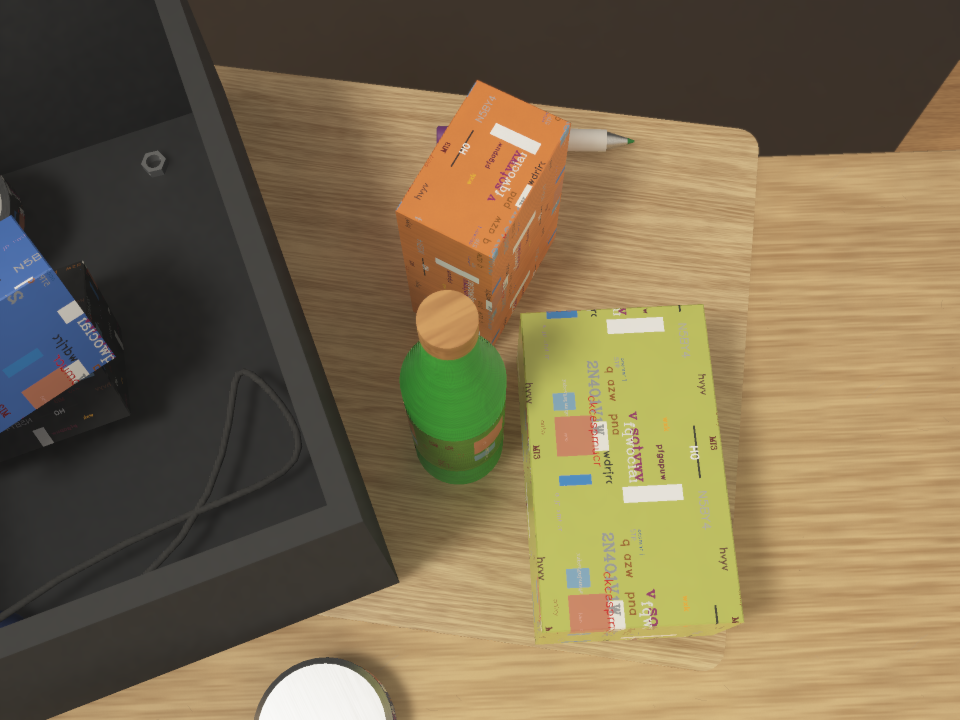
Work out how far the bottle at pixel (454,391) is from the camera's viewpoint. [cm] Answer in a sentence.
It's roughly 56.1 centimeters from the lens.
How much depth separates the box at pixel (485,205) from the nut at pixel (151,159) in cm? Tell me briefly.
18.2 centimeters behind.
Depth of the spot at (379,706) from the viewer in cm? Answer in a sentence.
The spot at (379,706) sits about 64.3 centimeters away.
